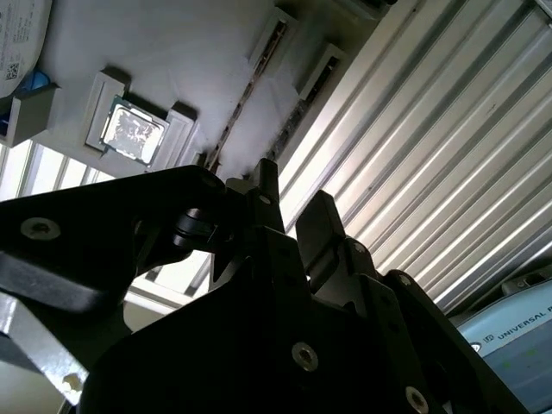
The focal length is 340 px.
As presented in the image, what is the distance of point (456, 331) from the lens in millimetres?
97

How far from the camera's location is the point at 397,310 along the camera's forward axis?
0.088 m

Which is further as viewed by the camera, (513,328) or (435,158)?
(513,328)

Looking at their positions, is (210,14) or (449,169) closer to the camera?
(210,14)

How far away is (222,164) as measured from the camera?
9.90 inches

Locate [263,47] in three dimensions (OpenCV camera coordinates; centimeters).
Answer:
(-0.7, -9.5, 20.2)

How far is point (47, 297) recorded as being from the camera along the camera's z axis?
63 mm

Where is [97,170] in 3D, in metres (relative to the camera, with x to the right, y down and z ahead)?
(-0.132, -0.027, 0.252)

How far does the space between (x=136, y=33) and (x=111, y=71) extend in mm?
30

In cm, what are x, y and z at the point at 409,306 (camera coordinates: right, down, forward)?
(4.1, 3.1, 10.4)

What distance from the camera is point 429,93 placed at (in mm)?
236

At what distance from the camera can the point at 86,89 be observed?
0.221 m

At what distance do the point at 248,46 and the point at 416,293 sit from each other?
6.91 inches

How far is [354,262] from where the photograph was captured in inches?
4.21

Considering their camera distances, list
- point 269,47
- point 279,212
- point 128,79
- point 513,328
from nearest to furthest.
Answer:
1. point 279,212
2. point 269,47
3. point 128,79
4. point 513,328

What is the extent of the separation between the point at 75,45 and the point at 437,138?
9.98 inches

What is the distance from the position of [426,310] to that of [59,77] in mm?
246

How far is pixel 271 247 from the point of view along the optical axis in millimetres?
88

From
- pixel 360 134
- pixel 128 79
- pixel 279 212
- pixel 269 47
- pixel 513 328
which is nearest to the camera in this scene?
pixel 279 212

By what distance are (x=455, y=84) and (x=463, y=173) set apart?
7.2 centimetres

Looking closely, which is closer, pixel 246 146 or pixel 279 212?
pixel 279 212

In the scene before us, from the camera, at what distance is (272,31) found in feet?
0.634

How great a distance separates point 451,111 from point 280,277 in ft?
0.733
